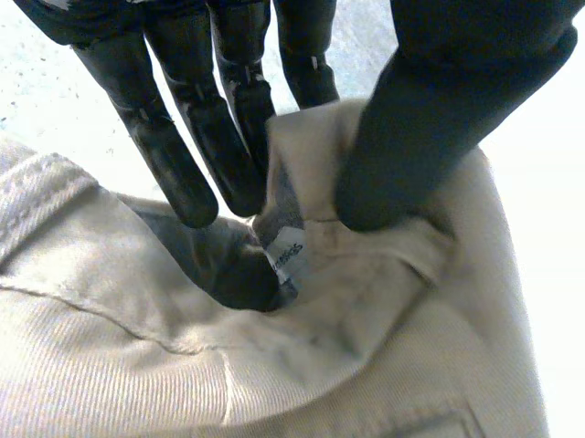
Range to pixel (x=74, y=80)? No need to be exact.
approx. 647mm
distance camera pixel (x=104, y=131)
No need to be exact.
approx. 659mm
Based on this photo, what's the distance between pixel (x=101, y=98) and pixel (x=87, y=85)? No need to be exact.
approx. 32mm
